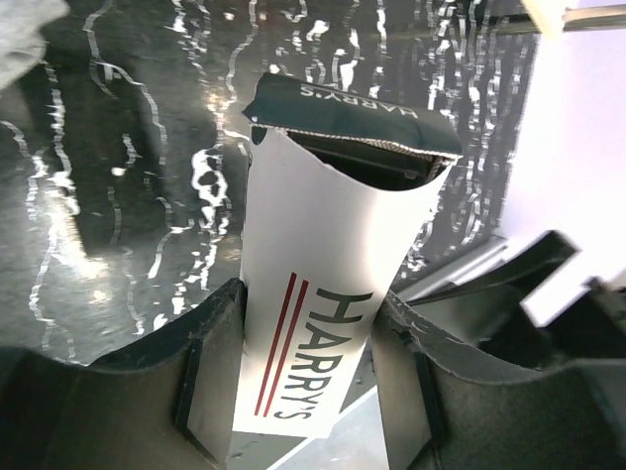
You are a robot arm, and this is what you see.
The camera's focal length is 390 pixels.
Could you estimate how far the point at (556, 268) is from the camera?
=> The point at (556, 268) sits 23.2 cm from the camera.
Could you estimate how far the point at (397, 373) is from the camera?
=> The point at (397, 373) sits 9.8 cm from the camera.
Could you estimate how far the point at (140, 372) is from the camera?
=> The point at (140, 372) sits 5.2 cm from the camera.
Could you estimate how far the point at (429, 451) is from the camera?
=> The point at (429, 451) sits 7.4 cm from the camera.
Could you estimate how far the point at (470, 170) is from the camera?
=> The point at (470, 170) sits 56.0 cm from the camera.
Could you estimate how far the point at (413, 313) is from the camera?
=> The point at (413, 313) sits 10.3 cm from the camera.
